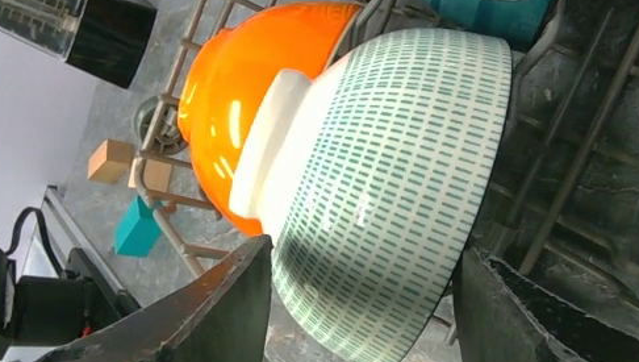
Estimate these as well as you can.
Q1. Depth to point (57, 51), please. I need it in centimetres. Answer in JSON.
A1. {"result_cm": 59.5}

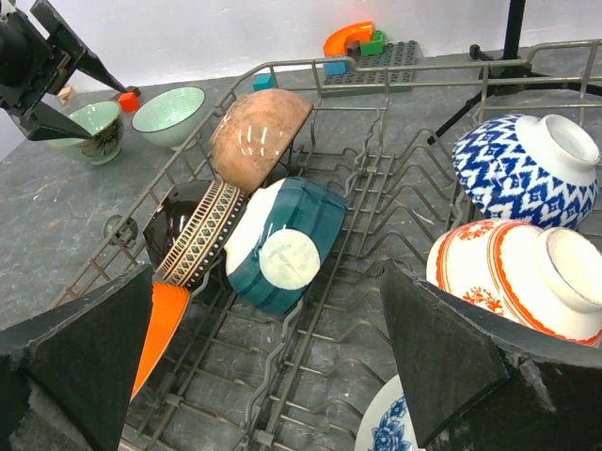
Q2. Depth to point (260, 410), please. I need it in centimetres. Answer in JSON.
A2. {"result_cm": 29.7}

